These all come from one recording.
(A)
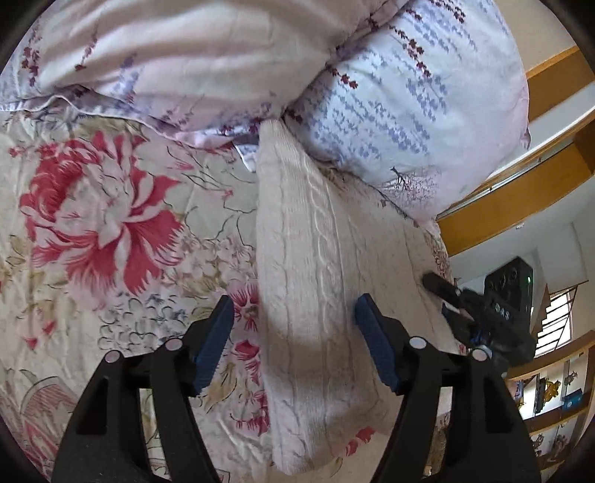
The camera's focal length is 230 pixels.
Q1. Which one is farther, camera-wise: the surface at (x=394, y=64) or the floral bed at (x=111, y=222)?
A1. the surface at (x=394, y=64)

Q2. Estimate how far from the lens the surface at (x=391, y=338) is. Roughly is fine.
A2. ~8 cm

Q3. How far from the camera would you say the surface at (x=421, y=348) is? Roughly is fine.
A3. ~7 cm

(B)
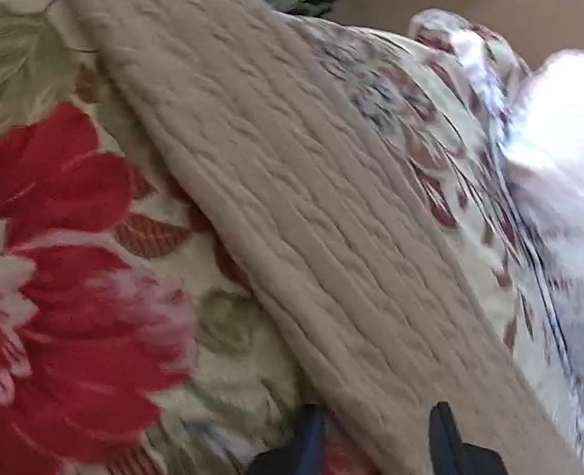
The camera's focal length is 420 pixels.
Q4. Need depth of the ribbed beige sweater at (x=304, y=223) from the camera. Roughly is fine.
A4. ~13 cm

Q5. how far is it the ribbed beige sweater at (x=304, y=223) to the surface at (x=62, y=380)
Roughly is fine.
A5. ~8 cm

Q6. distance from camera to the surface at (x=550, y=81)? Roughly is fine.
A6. ~30 cm

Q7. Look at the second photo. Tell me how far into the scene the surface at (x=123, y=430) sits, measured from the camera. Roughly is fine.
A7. ~8 cm

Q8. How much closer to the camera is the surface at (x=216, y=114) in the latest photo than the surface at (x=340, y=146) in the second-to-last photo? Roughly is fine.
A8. 11 cm

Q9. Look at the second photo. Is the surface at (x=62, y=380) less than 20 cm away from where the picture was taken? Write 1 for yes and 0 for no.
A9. 1

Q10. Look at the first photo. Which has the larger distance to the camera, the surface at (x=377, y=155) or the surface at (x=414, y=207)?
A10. the surface at (x=414, y=207)

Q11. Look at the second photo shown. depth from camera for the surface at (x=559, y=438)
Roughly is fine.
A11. ~21 cm

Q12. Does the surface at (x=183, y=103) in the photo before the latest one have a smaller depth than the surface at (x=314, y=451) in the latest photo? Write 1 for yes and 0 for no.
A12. 0

